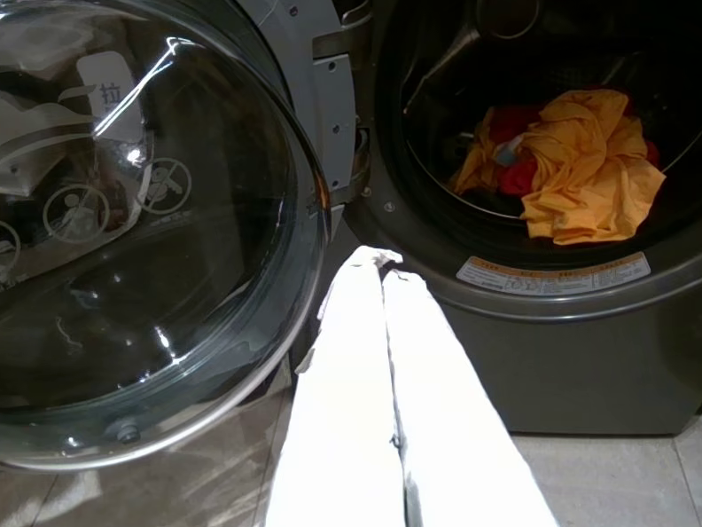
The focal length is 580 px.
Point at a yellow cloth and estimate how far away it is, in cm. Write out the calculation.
Pixel: (596, 182)
Edge pixels: (589, 91), (596, 241)
Size in the image = √((596 − 589)² + (241 − 91)²) = 150 px
Real size ≈ 20.4 cm
Distance from the camera = focal length × real size / size in the image = 580 × 20.4 / 150 = 78.9 cm
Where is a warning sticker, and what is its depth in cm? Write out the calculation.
Pixel: (506, 279)
Edge pixels: (458, 277), (650, 272)
Size in the image = √((650 − 458)² + (277 − 272)²) = 192 px
Real size ≈ 24.3 cm
Distance from the camera = focal length × real size / size in the image = 580 × 24.3 / 192 = 73.4 cm
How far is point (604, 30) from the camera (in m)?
1.043
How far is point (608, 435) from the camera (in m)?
0.960
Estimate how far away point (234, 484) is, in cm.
92.1
